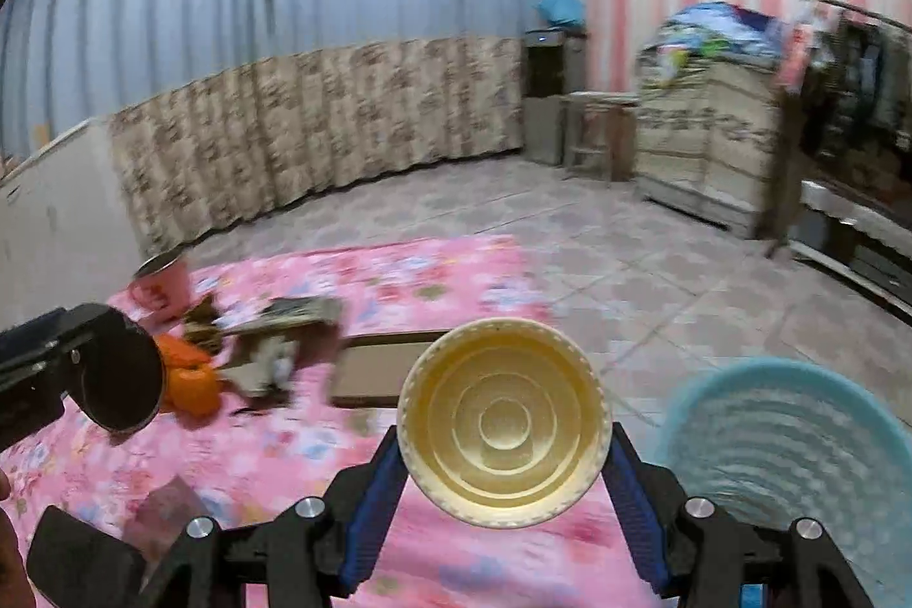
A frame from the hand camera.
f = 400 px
- Give me the width of the cream ridged plastic lid, please. Round it. Spell it out.
- Six centimetres
- Which has more distance from the camera: the orange or the cream ridged plastic lid?
- The orange
- Estimate how far from the lens the light blue basket is. Round it. Spell it out.
- Twenty-seven centimetres
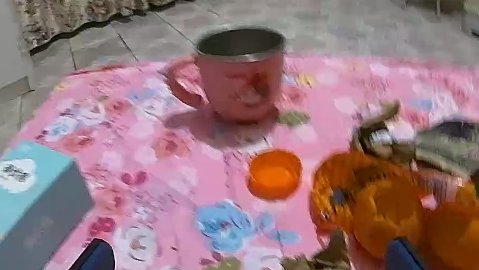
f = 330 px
- Give me the width of the pink mug, please. Round it. Spell it out.
- Ten centimetres
- Which has more distance from the camera: the pink mug or the light blue box?
- The pink mug
- Estimate how far from the lens the orange cap is. Round it. Spell it out.
- Twenty-five centimetres
